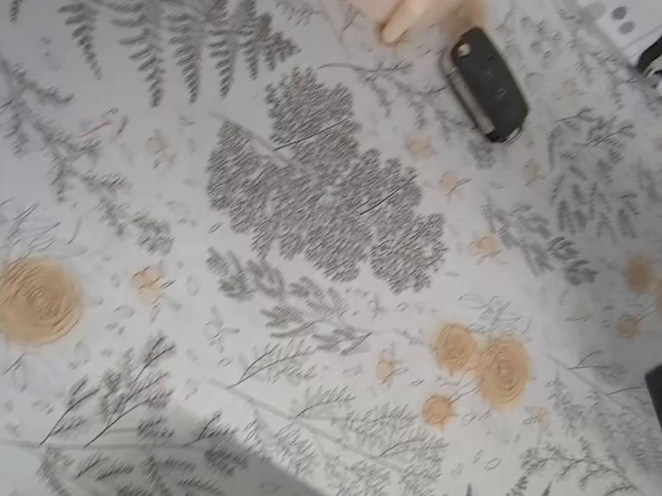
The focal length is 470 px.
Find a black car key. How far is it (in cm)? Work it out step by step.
Location: (479, 73)
Edge pixels: (457, 39), (515, 135)
Size in pixels = √((515 − 457)² + (135 − 39)²) = 112 px
True size ≈ 6.7 cm
Depth = focal length × true size ÷ size in pixels = 470 × 6.7 ÷ 112 = 28.1 cm
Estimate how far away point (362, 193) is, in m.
0.280
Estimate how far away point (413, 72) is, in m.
0.292
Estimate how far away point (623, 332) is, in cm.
34.3
